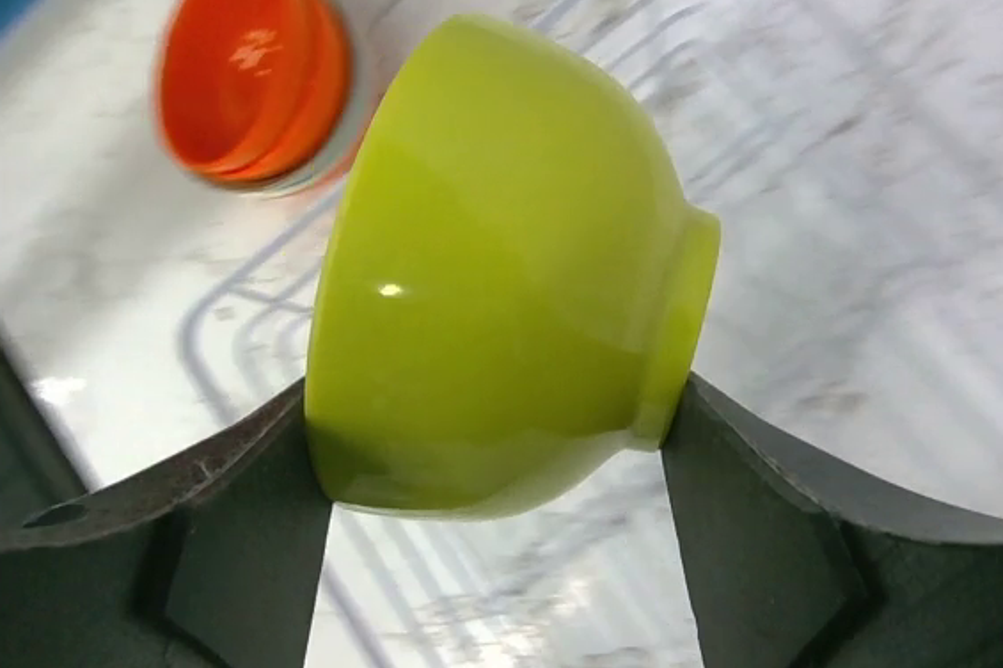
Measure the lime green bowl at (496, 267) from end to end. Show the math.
Real size ≈ 8.7 cm
Endpoints: (440, 517), (588, 61)
Apparent size = √((588 − 440)² + (517 − 61)²) = 479 px
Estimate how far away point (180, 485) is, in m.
0.09
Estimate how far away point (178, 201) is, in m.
0.45
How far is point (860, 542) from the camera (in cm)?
6.3
